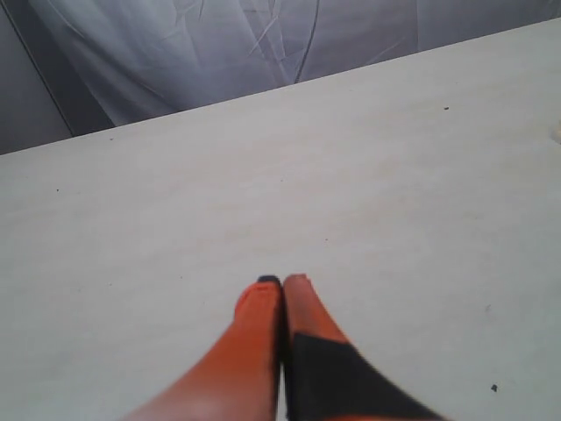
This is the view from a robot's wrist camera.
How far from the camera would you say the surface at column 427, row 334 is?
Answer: 0.284 m
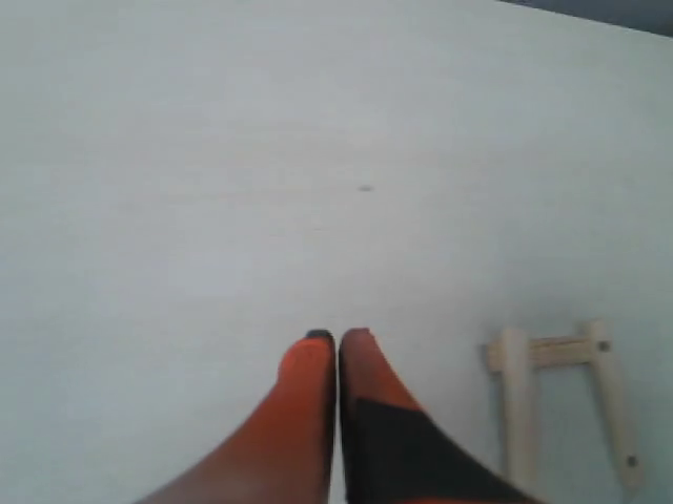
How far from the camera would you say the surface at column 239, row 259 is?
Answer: 0.302 m
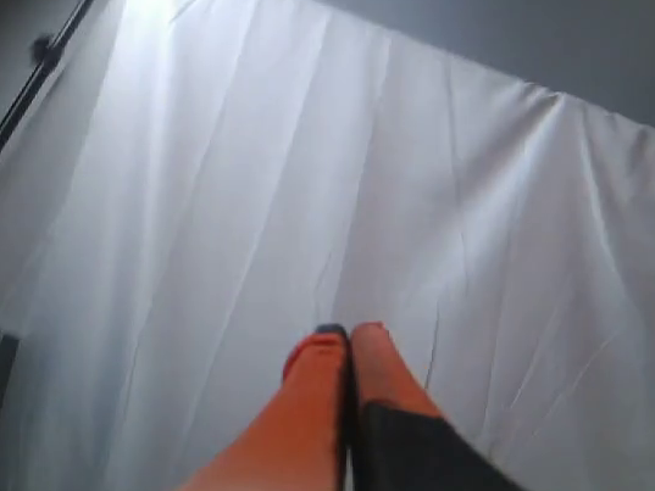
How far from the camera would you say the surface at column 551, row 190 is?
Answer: 0.930 m
